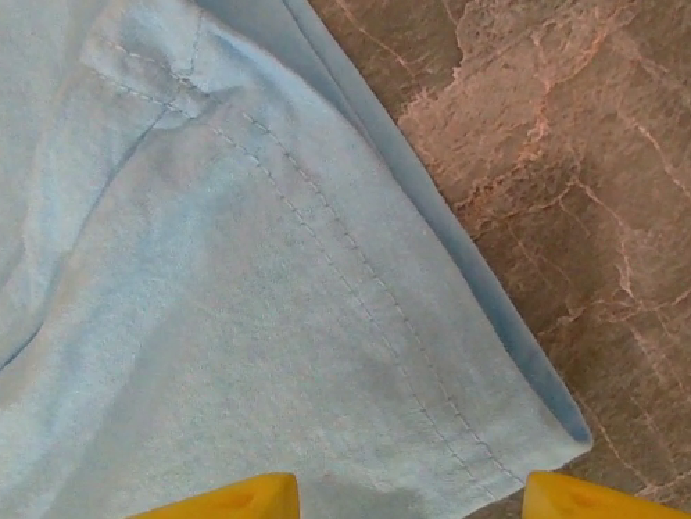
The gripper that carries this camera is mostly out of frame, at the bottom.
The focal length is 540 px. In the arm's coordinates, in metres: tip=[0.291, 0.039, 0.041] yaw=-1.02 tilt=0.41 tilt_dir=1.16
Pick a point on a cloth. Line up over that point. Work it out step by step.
Cloth: at (224, 283)
Spot straight below the gripper: (439, 441)
Gap right in the picture ≈ -0.049 m
Gap up in the picture ≈ 0.033 m
Picture right, in the arm's axes = (cos(yaw), sin(yaw)) = (cos(-1.02), sin(-1.02)) = (0.523, -0.852)
Picture up, in the arm's axes = (-sin(yaw), cos(yaw)) = (0.852, 0.523)
Move = gap right × picture right + gap up × picture up = -0.049 × (0.523, -0.852) + 0.033 × (0.852, 0.523) = (0.002, 0.059) m
New position = tip + move = (0.291, 0.039) + (0.002, 0.059) = (0.293, 0.098) m
Length of the move = √(0.002² + 0.059²) = 0.059 m
Lined up already (within 0.02 m)? 0.059 ≥ 0.02, so no
